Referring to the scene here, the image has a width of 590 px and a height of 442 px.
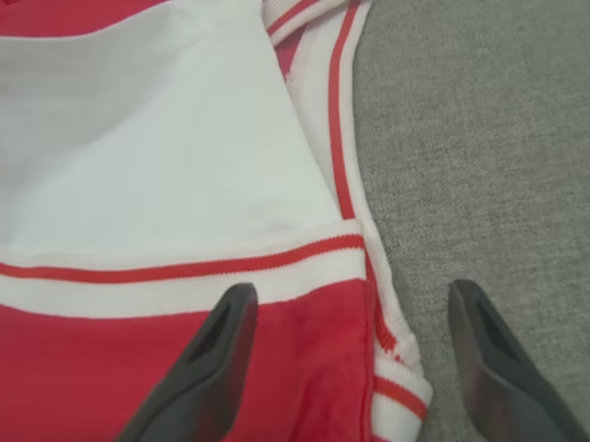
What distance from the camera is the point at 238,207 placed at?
0.132 metres

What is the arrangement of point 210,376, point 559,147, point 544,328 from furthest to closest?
point 559,147 > point 544,328 > point 210,376

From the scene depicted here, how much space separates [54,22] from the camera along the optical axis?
22.5 centimetres

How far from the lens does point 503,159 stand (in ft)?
0.419

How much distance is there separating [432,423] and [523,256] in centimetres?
4.6

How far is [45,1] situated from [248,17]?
5.08 inches

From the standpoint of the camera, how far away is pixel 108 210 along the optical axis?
150 millimetres

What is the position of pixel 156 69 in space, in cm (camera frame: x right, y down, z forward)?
(-4.6, -5.1, 17.1)

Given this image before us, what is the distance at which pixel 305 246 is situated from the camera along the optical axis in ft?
0.381

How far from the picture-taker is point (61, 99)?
0.547 feet

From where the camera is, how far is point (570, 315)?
102 millimetres

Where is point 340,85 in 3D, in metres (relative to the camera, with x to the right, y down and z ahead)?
(0.015, -0.043, 0.155)

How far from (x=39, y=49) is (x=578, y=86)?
16.9cm

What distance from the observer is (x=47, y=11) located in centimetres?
23.4

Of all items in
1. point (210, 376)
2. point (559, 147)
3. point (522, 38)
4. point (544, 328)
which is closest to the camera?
point (210, 376)

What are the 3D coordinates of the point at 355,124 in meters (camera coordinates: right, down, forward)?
(0.019, -0.030, 0.149)

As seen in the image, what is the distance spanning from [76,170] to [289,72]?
7.6 centimetres

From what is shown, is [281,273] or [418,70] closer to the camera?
[281,273]

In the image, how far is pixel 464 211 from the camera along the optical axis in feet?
0.404

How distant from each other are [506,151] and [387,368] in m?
0.072

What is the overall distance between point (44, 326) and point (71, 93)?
0.260 ft

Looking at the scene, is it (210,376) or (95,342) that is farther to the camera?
(95,342)

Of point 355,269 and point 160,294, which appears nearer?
point 355,269
